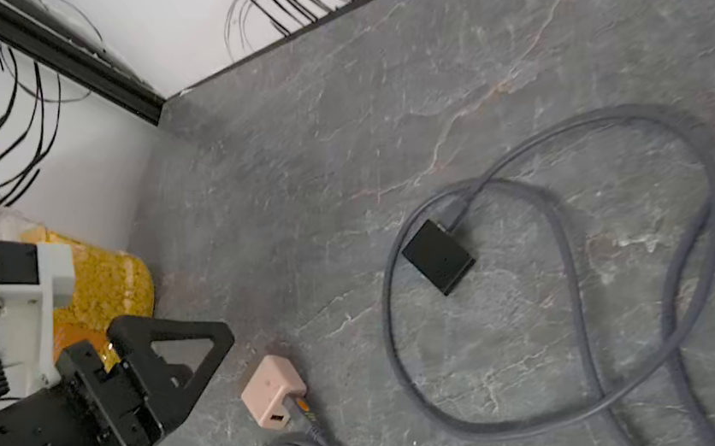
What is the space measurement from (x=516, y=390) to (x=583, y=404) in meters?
0.038

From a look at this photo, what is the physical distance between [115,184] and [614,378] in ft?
2.307

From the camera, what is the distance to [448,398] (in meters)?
0.333

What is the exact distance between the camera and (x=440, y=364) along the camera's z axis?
347 millimetres

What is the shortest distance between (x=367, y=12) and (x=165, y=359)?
13.16 inches

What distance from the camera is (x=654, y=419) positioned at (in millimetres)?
255

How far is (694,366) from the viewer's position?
25.4 cm

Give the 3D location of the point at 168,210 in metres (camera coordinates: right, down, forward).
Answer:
(-0.219, -0.009, 0.672)

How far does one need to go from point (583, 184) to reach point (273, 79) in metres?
0.369

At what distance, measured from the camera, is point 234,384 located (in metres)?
0.481

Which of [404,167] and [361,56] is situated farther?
[361,56]

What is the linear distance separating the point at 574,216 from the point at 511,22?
149 millimetres

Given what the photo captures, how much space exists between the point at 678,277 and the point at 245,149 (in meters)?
0.431

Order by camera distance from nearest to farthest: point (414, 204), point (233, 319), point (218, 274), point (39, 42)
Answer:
point (414, 204) → point (233, 319) → point (218, 274) → point (39, 42)

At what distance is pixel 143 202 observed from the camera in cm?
73.1

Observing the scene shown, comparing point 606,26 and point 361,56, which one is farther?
point 361,56

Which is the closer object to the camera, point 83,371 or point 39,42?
point 83,371

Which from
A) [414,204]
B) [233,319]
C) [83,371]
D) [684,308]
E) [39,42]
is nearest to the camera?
[684,308]

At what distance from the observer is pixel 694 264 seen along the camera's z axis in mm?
271

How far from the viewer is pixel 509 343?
1.050ft

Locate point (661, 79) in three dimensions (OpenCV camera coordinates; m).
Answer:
(0.161, -0.069, 0.319)

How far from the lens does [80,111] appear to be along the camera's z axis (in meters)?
0.777

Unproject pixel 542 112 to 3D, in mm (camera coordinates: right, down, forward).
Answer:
(113, -60, 363)
